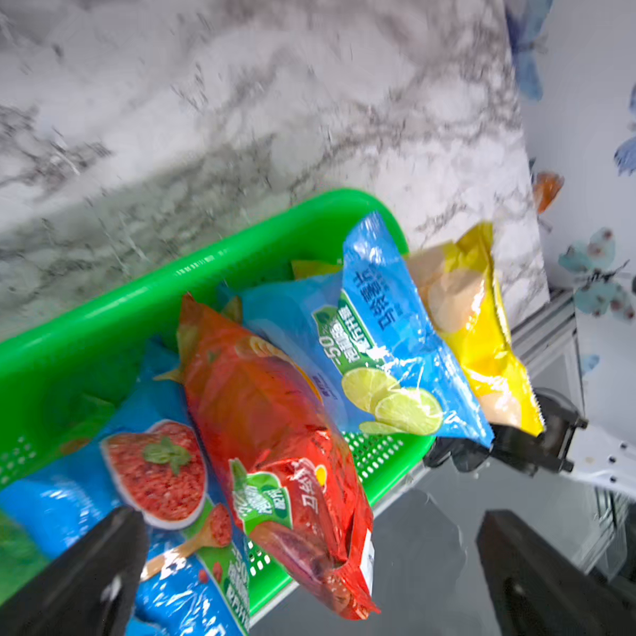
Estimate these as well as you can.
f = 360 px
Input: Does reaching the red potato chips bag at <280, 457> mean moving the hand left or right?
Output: Left, judging by the image.
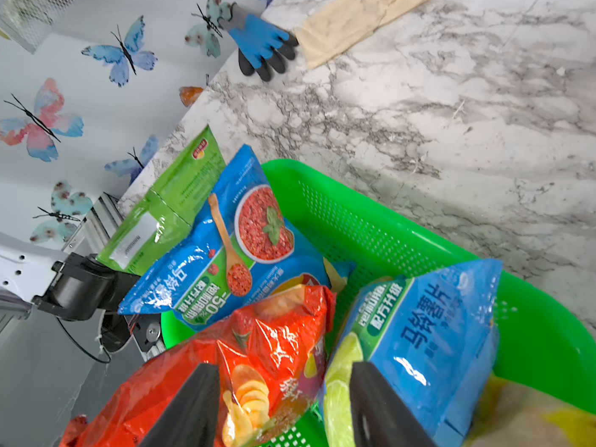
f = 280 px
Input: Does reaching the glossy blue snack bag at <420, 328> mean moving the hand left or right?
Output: Right, judging by the image.
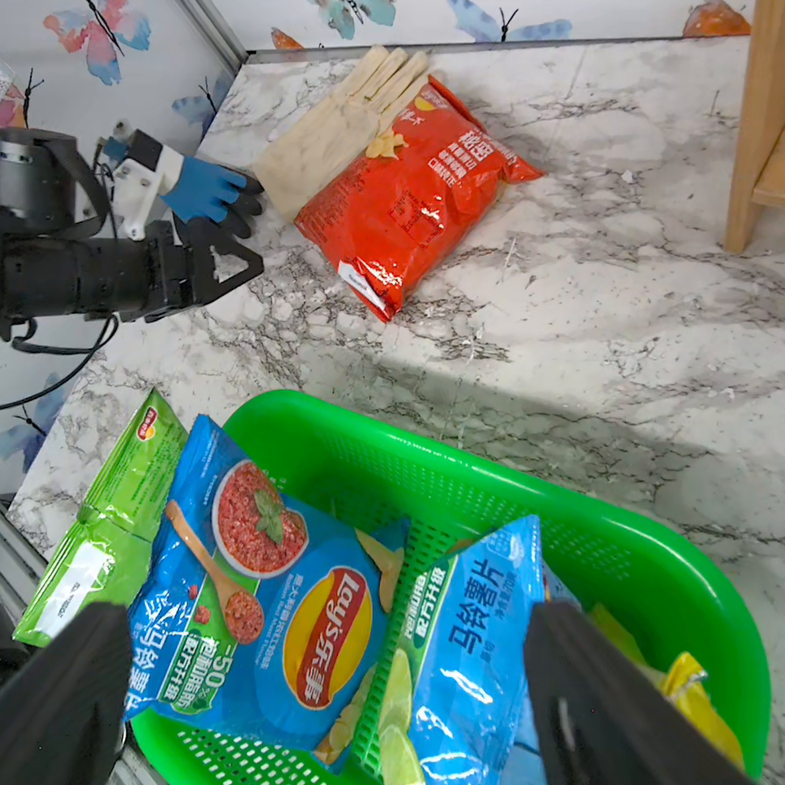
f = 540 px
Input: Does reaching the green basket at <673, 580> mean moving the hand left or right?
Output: Right, judging by the image.
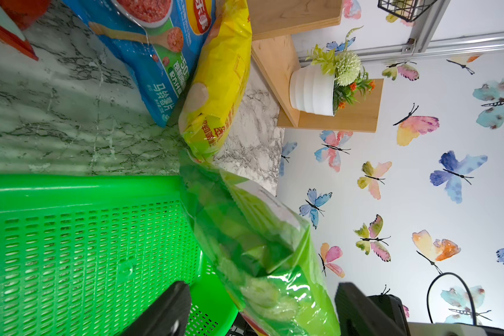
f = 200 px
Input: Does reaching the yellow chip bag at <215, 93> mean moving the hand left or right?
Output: Left, judging by the image.
